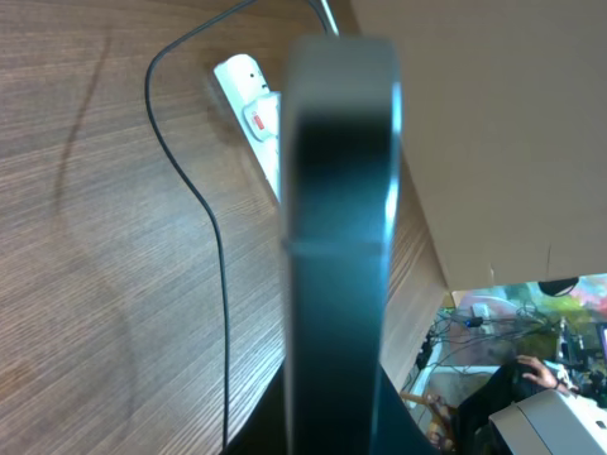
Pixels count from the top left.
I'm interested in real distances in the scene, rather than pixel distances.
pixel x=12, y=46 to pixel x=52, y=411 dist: 0.292 metres
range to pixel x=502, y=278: 0.887 metres
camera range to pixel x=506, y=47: 0.704 metres
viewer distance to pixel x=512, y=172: 0.785 metres
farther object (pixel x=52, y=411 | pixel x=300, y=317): pixel x=52, y=411
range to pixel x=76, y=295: 0.349 metres
